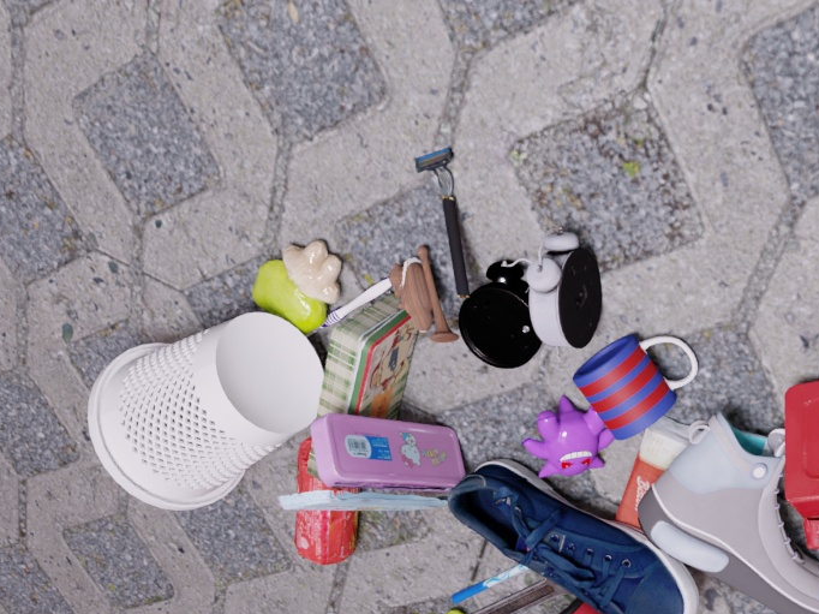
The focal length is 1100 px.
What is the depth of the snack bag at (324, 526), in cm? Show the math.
Edges: (309, 437), (304, 558)
Physical span across the view ≈ 14.4 cm
Apparent span = √((309 − 304)² + (558 − 437)²) = 121 px
Distance = focal length × physical span / apparent span = 1100 × 14.4 / 121 = 130.9 cm
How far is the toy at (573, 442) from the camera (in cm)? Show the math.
Edges: (522, 441), (614, 440)
Physical span across the view ≈ 9.6 cm
Apparent span = √((614 − 522)² + (441 − 440)²) = 92 px
Distance = focal length × physical span / apparent span = 1100 × 9.6 / 92 = 114.8 cm
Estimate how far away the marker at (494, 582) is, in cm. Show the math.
Edges: (451, 601), (525, 565)
Physical span across the view ≈ 9.9 cm
Apparent span = √((525 − 451)² + (601 − 565)²) = 82 px
Distance = focal length × physical span / apparent span = 1100 × 9.9 / 82 = 132.8 cm
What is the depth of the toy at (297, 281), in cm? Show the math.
Edges: (324, 241), (280, 316)
Physical span across the view ≈ 9.4 cm
Apparent span = √((324 − 280)² + (316 − 241)²) = 87 px
Distance = focal length × physical span / apparent span = 1100 × 9.4 / 87 = 118.9 cm
